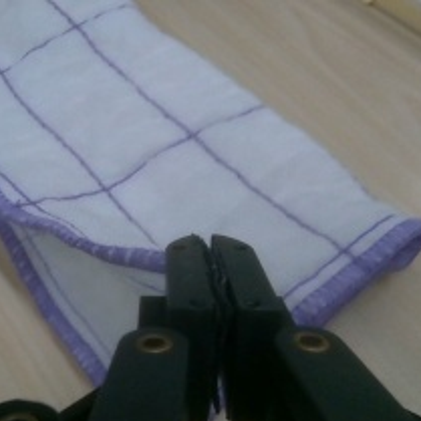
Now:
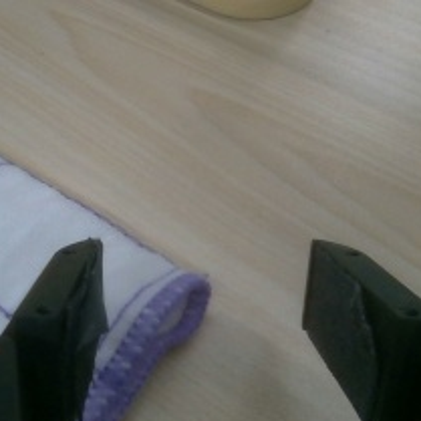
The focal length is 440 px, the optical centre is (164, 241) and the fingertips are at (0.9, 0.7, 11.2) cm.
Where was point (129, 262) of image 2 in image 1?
[364, 200]
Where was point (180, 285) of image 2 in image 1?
[407, 229]
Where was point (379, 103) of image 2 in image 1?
out of view
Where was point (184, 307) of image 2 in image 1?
[401, 248]
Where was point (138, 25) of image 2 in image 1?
[365, 36]
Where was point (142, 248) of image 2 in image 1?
[369, 195]
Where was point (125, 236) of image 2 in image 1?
[359, 184]
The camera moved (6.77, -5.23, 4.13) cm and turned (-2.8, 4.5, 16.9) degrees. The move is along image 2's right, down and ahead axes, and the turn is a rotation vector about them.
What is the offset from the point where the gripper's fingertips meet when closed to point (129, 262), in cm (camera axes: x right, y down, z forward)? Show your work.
Match in image 1: (364, 200)
Lens distortion: small
Without the rotation = (364, 200) rotated by (2.8, -4.5, -16.9) degrees = (303, 130)
Shift in x = 303 - 129 = 174 px
Pixels from centre = 303 - 164 = 139 px
Depth = (focal length * move right - pixels from centre * move ahead) / shift = (440 * 6.77 - 139 * 4.13) / 174 = (2978.8 - 574.07) / 174 = 2404.73 / 174 = 13.8 cm
Right of the camera = (x - centre x) * depth / focal length = (129 - 164) * 13.8 / 440 = -1.1 cm
Down from the camera = (y - centre y) * depth / focal length = (262 - 241) * 13.8 / 440 = 0.7 cm
Offset = (right, down, depth) - fingertips = (-1.1, 0.7, 13.8) - (0.9, 0.7, 11.2) = (-2.0, 0.0, 2.6) cm
If I closed now, would that point be between the fingertips? no
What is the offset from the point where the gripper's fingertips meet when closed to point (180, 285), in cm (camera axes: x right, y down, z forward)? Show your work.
Match in image 1: (407, 229)
Lens distortion: small
Without the rotation = (407, 229) rotated by (2.8, -4.5, -16.9) degrees = (349, 146)
Shift in x = 349 - 180 = 169 px
Pixels from centre = 349 - 164 = 185 px
Depth = (focal length * move right - pixels from centre * move ahead) / shift = (440 * 6.77 - 185 * 4.13) / 169 = (2978.8 - 764.05) / 169 = 2214.75 / 169 = 13.1 cm
Right of the camera = (x - centre x) * depth / focal length = (180 - 164) * 13.1 / 440 = 0.5 cm
Down from the camera = (y - centre y) * depth / focal length = (285 - 241) * 13.1 / 440 = 1.3 cm
Offset = (right, down, depth) - fingertips = (0.5, 1.3, 13.1) - (0.9, 0.7, 11.2) = (-0.4, 0.6, 1.9) cm
If I closed now, would that point be between the fingertips? no
